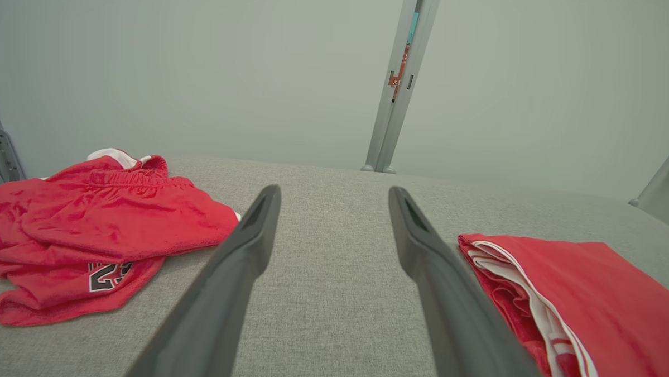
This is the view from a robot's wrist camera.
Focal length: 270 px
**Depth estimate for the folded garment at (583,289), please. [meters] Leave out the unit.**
0.251

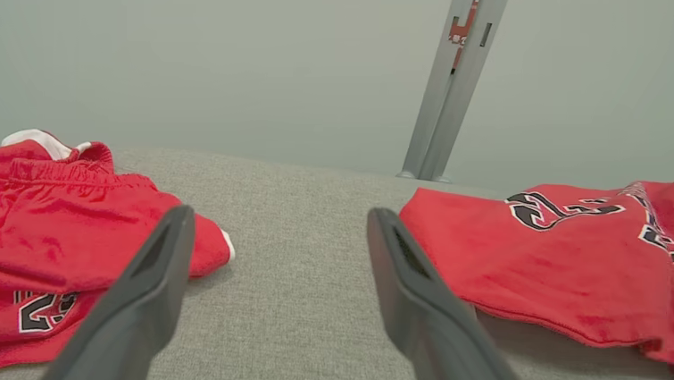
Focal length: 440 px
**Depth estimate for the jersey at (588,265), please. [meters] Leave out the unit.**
0.286

